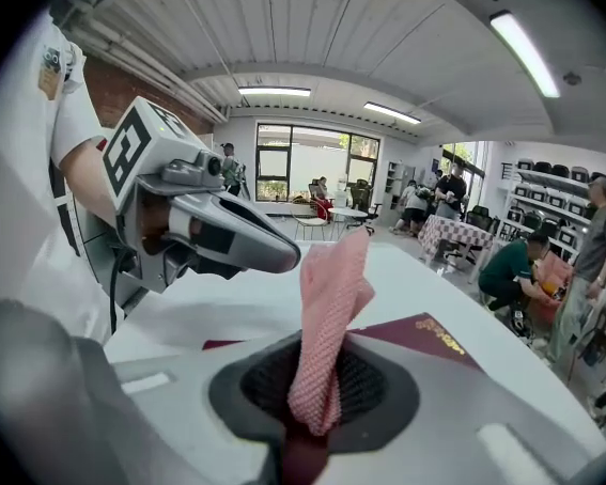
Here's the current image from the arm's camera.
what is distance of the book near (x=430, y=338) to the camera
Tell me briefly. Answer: The book near (x=430, y=338) lies at roughly 0.121 m from the camera.
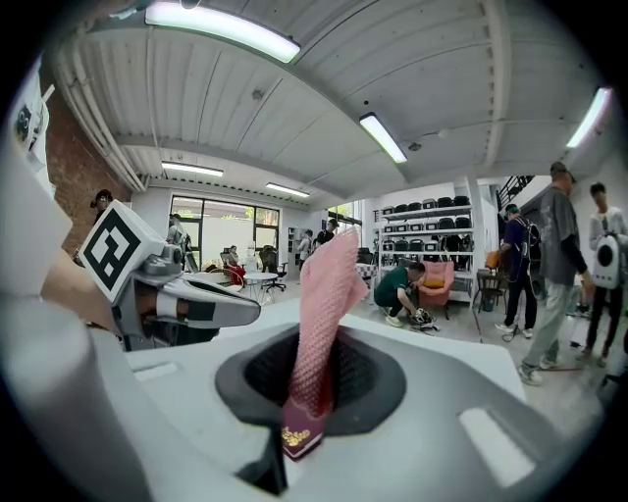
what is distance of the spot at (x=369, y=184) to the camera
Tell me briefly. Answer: The spot at (x=369, y=184) lies at roughly 3.962 m from the camera.
